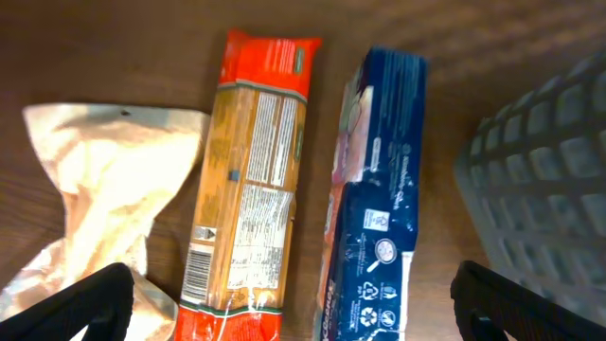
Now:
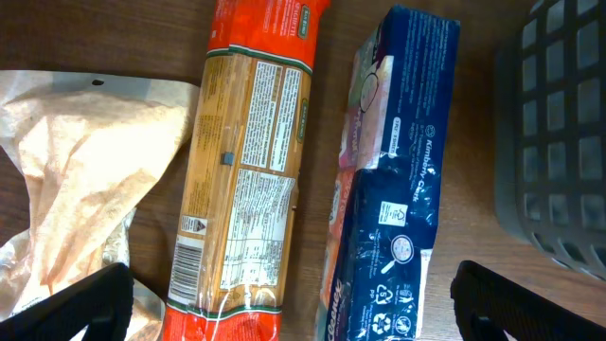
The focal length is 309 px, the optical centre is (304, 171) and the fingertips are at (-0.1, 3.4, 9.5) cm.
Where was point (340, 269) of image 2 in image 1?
[332, 270]
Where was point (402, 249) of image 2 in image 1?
[386, 251]
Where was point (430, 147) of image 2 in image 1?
[406, 162]
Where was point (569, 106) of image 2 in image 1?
[526, 126]
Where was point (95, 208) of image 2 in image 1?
[121, 219]
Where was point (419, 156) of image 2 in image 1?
[398, 170]
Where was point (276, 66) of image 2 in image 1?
[276, 97]
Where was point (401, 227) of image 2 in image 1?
[384, 232]
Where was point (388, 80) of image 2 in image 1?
[369, 107]
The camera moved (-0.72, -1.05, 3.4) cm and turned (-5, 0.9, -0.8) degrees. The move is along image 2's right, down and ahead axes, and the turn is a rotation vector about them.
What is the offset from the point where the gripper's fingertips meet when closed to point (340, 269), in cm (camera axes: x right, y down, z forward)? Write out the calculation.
Same point in image 1: (332, 270)
Lens distortion: small
Without the rotation = (332, 270) rotated by (5, -0.9, 0.8) degrees = (325, 241)
Parallax in y = 241 - 269 = -28 px
Pixels from centre = 241 - 171 = 70 px
Depth = (focal length · move down - pixels from centre · move ahead) / parallax = (309 · (-1.05) - 70 · 3.4) / (-28) = (-324.45 - 238) / (-28) = -562.45 / (-28) = 20.1 cm
Right of the camera = (x - centre x) · depth / focal length = (340 - 304) · 20.1 / 309 = 2.3 cm
Down from the camera = (y - centre y) · depth / focal length = (269 - 171) · 20.1 / 309 = 6.4 cm
From the fingertips = (right, down, depth) - fingertips = (2.3, 6.4, 20.1) - (-0.1, 3.4, 9.5) = (2.4, 3.0, 10.6) cm
Would closing now pinch that exact spot? no
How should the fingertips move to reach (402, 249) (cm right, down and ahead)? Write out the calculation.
Same point in image 1: (386, 251)
Lens distortion: small
Without the rotation = (386, 251) rotated by (5, -0.9, 0.8) degrees = (378, 224)
Parallax in y = 224 - 249 = -25 px
Pixels from centre = 224 - 171 = 53 px
Depth = (focal length · move down - pixels from centre · move ahead) / parallax = (309 · (-1.05) - 53 · 3.4) / (-25) = (-324.45 - 180.2) / (-25) = -504.65 / (-25) = 20.2 cm
Right of the camera = (x - centre x) · depth / focal length = (402 - 304) · 20.2 / 309 = 6.4 cm
Down from the camera = (y - centre y) · depth / focal length = (249 - 171) · 20.2 / 309 = 5.1 cm
From the fingertips = (right, down, depth) - fingertips = (6.4, 5.1, 20.2) - (-0.1, 3.4, 9.5) = (6.5, 1.7, 10.7) cm
Would closing now pinch that exact spot? no
